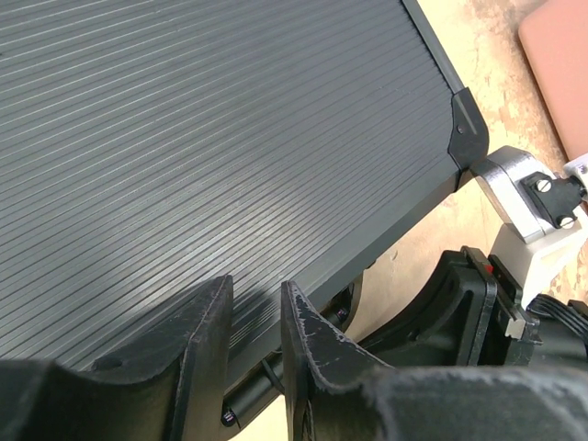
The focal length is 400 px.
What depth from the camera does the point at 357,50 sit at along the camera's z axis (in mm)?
202

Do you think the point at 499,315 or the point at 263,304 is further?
the point at 499,315

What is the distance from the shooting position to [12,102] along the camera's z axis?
0.13 m

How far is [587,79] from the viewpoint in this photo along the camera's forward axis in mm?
410

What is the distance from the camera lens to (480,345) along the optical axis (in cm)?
20.0

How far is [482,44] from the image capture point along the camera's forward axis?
1.402ft

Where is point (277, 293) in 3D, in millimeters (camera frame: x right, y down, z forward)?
(-7, 30, 162)

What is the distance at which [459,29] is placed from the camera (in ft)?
1.36

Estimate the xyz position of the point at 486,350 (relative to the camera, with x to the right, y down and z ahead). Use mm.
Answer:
(97, 65, 203)

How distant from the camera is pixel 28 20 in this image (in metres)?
0.13

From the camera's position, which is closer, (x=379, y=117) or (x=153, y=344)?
(x=153, y=344)

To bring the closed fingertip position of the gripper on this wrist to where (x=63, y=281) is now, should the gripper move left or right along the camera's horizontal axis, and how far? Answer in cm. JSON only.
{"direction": "left", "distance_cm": 6.2}

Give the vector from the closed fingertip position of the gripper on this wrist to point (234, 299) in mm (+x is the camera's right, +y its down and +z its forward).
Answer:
(-9, 6, 5)

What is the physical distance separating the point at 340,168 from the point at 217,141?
2.34 inches

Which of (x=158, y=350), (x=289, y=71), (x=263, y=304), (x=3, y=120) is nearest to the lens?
(x=158, y=350)

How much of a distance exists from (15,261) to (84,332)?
0.103 feet

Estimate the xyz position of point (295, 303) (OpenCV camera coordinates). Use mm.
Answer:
(0, 24, 116)

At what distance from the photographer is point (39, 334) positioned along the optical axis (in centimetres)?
12.1

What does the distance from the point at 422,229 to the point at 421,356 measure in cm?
14.8

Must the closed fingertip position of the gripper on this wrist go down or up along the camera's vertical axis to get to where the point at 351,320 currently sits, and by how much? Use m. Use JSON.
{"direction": "down", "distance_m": 0.043}

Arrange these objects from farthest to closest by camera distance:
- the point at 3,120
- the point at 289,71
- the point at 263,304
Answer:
the point at 289,71, the point at 263,304, the point at 3,120

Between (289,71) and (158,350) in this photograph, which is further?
(289,71)

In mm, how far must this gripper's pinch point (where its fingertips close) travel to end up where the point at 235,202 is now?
36

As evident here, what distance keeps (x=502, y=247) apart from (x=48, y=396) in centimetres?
22.4

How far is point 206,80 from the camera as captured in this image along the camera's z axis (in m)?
0.16

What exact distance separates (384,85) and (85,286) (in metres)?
0.17

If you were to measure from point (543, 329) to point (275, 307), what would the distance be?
0.467 feet
